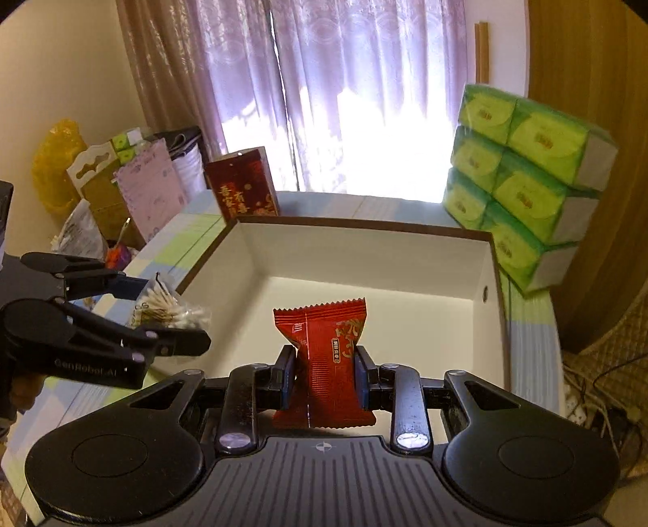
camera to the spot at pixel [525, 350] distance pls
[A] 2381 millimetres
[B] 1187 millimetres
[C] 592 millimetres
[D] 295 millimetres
[D]
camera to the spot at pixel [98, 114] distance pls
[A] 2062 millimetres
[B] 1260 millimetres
[B]
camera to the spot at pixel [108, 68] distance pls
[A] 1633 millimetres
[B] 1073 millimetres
[B]
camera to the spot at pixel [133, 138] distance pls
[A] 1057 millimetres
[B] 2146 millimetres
[A]
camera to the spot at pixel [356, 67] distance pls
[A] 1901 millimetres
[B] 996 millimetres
[B]
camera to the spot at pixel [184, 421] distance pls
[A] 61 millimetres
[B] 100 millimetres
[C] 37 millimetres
[A]
